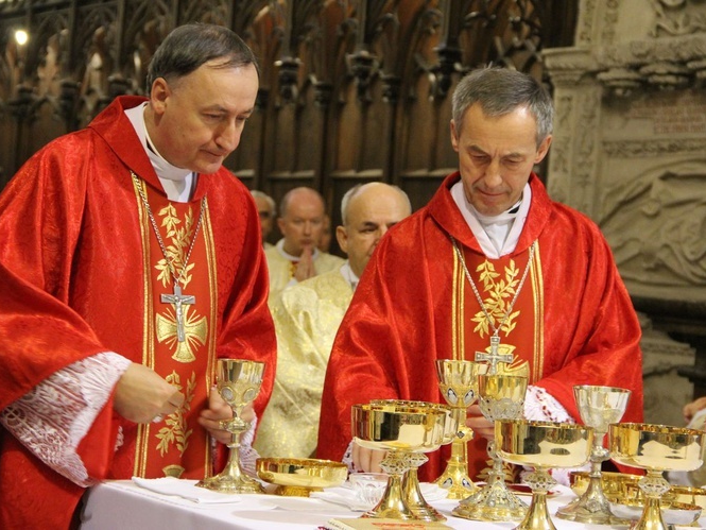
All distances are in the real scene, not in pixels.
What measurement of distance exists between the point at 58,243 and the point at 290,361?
8.88 ft

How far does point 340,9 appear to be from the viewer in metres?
10.7

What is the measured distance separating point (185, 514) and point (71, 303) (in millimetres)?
832

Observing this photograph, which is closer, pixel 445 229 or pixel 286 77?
pixel 445 229

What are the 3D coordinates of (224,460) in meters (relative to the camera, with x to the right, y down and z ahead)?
(-0.37, 0.56, 3.55)

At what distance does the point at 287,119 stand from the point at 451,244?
767 centimetres

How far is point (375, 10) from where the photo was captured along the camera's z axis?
9.99 meters

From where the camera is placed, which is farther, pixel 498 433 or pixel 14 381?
pixel 14 381

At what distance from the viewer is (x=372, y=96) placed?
10.4 m

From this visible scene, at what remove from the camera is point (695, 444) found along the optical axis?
8.22 ft

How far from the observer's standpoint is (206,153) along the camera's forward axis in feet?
11.0

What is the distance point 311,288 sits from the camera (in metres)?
5.94

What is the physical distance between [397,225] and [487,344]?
0.47 m

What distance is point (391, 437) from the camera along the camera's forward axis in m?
2.53

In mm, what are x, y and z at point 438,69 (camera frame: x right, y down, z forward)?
(653, -1485, 9426)

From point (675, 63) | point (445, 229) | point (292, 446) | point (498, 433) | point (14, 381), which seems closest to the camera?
point (498, 433)

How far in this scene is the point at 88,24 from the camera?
12.8 meters

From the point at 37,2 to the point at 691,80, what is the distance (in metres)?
8.27

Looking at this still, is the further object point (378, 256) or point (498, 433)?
point (378, 256)

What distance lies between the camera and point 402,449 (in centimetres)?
255

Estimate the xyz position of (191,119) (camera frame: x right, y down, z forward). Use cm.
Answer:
(-43, -39, 331)

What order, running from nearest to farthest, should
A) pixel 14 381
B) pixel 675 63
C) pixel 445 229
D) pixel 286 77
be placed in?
pixel 14 381, pixel 445 229, pixel 675 63, pixel 286 77

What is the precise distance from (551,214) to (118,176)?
1.34 m
